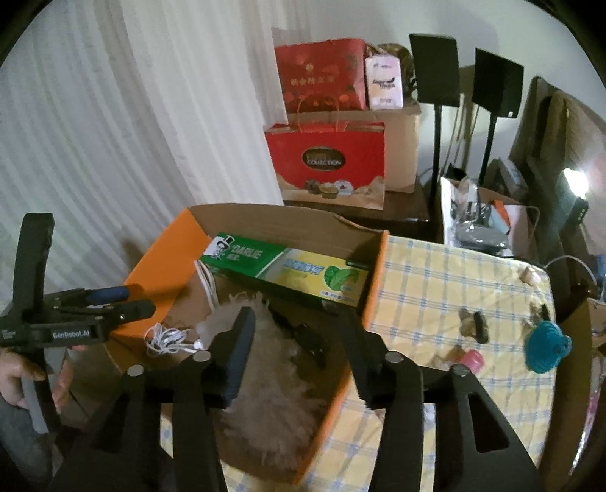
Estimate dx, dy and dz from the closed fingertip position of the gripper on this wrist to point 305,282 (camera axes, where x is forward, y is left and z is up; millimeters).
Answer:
(128, -8, 3)

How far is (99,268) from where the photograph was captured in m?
0.35

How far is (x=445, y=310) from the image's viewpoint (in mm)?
235

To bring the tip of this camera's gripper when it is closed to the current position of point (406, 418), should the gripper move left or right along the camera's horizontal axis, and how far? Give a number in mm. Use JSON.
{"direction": "right", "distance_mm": 28}

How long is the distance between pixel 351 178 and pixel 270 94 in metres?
0.32

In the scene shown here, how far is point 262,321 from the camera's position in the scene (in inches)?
8.91

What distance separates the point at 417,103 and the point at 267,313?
689mm

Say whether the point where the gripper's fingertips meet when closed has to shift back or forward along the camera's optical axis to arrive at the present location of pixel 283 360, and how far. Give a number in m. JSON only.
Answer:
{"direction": "forward", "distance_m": 0.076}

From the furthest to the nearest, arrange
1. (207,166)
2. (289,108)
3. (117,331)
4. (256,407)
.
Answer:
(289,108) → (207,166) → (117,331) → (256,407)

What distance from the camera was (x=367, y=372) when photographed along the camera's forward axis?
0.226 feet

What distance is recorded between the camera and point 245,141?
1.410 ft

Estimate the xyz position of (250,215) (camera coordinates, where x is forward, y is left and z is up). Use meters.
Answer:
(0.301, 0.062, 0.048)

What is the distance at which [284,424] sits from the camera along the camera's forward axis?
149 mm

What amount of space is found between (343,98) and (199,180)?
1.317 ft

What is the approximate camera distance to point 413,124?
47.6 centimetres

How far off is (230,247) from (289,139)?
0.37 metres

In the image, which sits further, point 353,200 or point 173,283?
point 353,200

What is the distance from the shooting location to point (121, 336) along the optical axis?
9.25 inches

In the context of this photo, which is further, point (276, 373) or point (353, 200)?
point (353, 200)

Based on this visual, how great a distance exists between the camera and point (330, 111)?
518 mm

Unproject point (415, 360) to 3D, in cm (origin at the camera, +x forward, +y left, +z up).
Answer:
(20.7, -12.6, -11.6)

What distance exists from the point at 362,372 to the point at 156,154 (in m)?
0.40

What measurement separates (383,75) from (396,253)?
0.48m

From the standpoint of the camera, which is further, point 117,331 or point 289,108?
point 289,108

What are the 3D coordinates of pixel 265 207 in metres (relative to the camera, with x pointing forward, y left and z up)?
(0.284, 0.040, 0.054)

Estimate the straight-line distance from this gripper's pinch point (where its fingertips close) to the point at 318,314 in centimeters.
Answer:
14.7

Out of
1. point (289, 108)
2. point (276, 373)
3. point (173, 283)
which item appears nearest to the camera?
point (276, 373)
